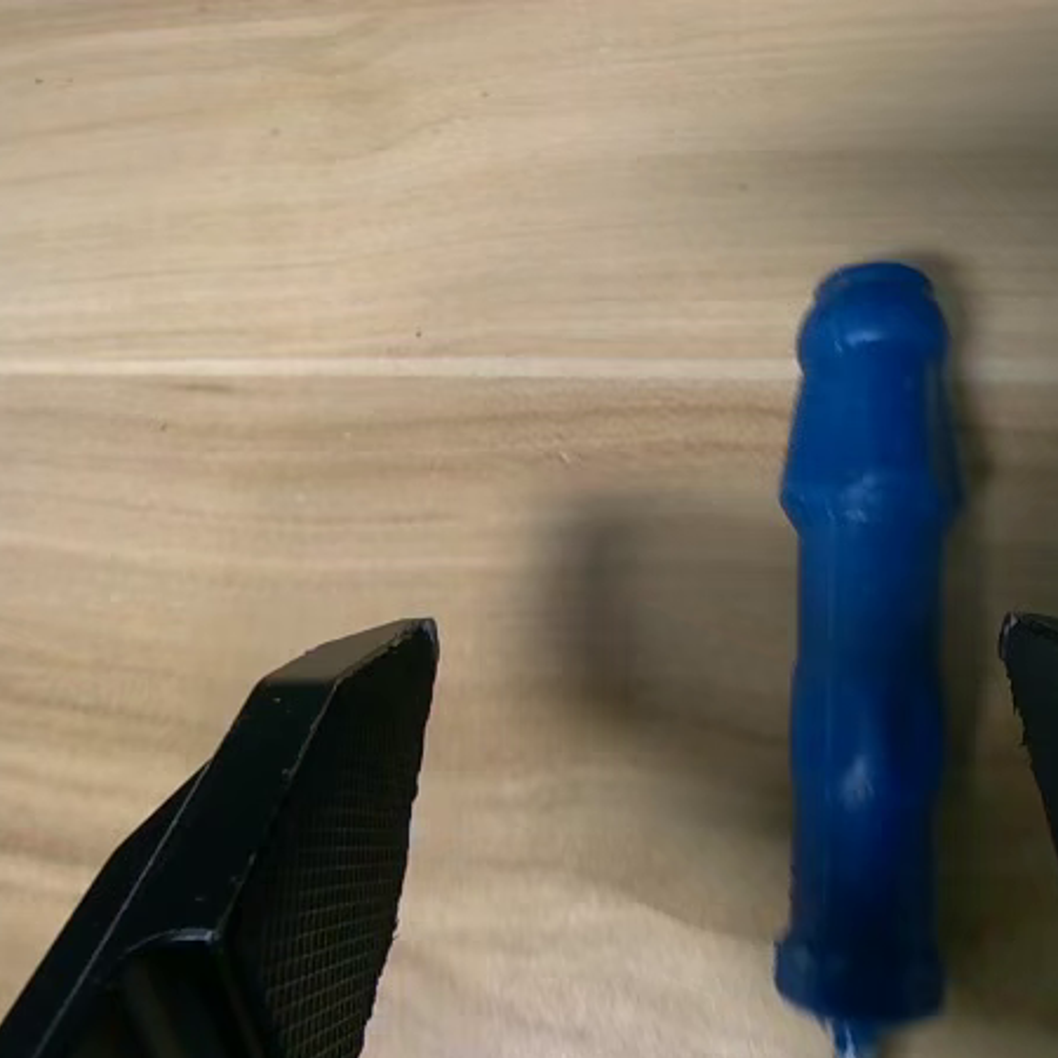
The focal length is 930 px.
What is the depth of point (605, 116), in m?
0.159
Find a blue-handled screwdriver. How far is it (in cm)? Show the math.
Location: (871, 633)
Edges: (792, 692), (943, 694)
Span in pixels = sqrt((943 - 792)^2 + (694 - 692)^2) = 151 px
Actual span: about 1.7 cm
Depth = focal length * actual span / span in pixels = 930 * 1.7 / 151 = 10.5 cm
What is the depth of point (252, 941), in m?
0.061
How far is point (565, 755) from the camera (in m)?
0.129
